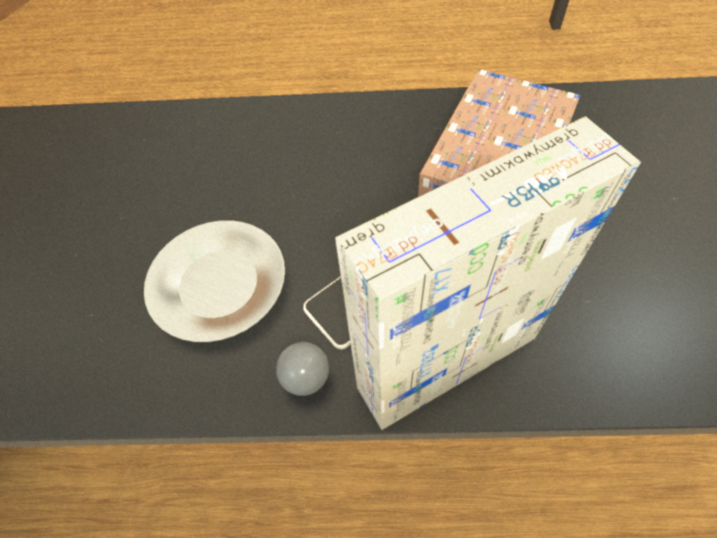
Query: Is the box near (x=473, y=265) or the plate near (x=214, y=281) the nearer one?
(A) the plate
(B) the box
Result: B
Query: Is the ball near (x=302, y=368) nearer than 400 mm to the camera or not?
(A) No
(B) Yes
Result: A
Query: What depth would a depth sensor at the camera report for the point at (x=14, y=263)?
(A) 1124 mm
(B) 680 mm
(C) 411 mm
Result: B
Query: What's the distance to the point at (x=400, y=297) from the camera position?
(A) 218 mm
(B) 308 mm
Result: B
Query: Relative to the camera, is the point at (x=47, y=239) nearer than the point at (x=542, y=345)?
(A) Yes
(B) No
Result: B
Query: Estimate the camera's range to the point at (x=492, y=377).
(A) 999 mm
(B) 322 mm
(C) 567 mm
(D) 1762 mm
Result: C
